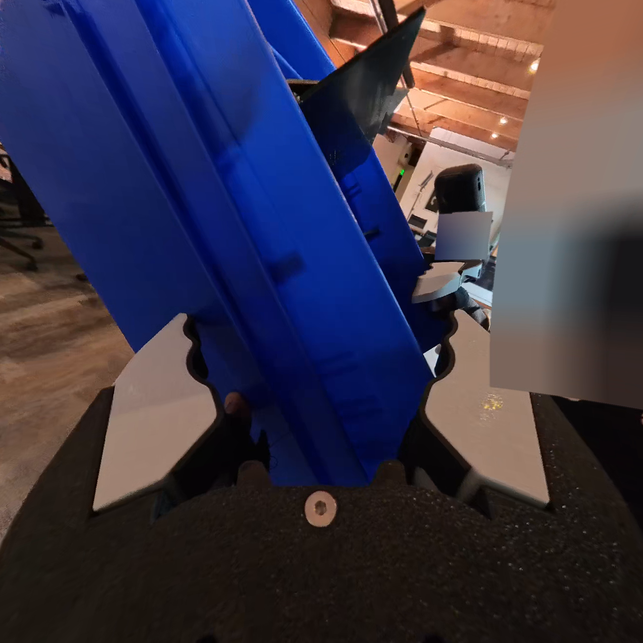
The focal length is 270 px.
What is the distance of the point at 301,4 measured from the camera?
12.628ft

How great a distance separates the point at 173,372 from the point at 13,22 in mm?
151

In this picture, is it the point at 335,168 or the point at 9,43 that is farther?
the point at 335,168

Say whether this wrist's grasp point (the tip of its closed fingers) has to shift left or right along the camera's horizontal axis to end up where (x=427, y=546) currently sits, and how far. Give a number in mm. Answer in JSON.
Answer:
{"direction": "right", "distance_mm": 18}

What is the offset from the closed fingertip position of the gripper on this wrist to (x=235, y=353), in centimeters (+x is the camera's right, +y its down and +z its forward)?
(-3.9, 2.3, -2.2)

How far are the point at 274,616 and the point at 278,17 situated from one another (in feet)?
0.98

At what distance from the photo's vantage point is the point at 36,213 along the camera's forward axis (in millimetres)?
2592

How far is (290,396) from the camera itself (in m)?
0.12

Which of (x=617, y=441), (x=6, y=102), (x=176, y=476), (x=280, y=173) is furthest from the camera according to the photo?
(x=617, y=441)

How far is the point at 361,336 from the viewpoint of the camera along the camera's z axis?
10.5 centimetres

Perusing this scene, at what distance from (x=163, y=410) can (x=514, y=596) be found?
0.08m

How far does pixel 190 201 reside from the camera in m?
0.11

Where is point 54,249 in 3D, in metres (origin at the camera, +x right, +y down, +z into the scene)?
(-2.305, -0.616, 2.326)

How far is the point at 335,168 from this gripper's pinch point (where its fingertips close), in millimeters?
162

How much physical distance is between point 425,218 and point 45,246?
512.6 cm

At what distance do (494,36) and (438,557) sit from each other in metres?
4.98

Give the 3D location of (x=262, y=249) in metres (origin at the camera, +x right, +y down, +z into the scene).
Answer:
(-0.023, -0.028, 0.104)

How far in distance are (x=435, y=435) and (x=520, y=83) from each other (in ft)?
19.46

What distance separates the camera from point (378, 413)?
112 millimetres

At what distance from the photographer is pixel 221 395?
0.14 meters

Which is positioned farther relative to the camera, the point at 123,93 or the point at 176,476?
the point at 123,93

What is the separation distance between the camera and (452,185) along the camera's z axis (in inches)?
10.70

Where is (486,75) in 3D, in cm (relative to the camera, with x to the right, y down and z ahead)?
(248.4, -370.3, 405.5)

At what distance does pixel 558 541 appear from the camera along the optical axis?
0.159 ft

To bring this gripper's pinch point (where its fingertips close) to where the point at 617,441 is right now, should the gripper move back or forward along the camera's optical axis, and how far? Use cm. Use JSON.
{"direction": "forward", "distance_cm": 11.8}

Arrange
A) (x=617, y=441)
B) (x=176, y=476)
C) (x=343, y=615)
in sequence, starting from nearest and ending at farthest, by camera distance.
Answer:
(x=343, y=615) < (x=176, y=476) < (x=617, y=441)
